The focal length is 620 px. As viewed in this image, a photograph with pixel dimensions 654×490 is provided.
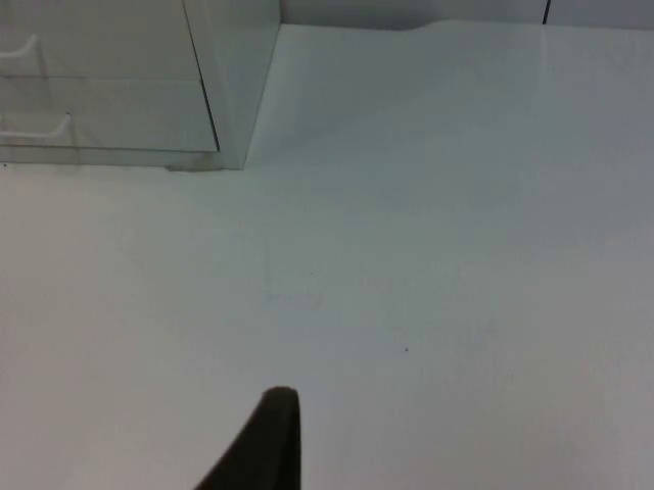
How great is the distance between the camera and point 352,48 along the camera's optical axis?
69.6 cm

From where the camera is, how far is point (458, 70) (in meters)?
0.660

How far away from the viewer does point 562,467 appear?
39.0 cm

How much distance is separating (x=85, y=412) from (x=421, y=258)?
0.273m

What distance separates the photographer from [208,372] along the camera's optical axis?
17.51 inches

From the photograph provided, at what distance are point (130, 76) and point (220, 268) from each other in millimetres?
170

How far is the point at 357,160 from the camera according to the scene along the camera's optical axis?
22.78 inches

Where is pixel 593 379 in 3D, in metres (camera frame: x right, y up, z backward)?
(0.182, -0.079, -0.427)

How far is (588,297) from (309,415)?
227mm

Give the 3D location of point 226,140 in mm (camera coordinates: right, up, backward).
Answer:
(-87, 108, -548)

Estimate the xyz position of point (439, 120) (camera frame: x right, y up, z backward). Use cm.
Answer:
(11.1, 13.9, -60.9)

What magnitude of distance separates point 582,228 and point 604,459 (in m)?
0.197

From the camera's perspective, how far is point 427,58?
2.219 ft

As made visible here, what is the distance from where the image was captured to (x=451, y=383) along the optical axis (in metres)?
0.430

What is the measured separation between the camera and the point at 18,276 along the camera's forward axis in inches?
20.06

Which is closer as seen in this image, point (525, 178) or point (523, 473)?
point (523, 473)

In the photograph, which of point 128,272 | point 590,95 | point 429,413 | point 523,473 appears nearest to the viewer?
point 523,473

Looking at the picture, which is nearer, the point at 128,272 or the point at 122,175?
the point at 128,272

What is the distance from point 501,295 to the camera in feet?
1.555

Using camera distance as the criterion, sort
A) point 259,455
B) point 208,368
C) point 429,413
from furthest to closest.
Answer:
point 208,368
point 429,413
point 259,455

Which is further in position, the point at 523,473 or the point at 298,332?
the point at 298,332

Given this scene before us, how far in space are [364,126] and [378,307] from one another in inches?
8.57

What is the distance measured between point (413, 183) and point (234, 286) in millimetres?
187
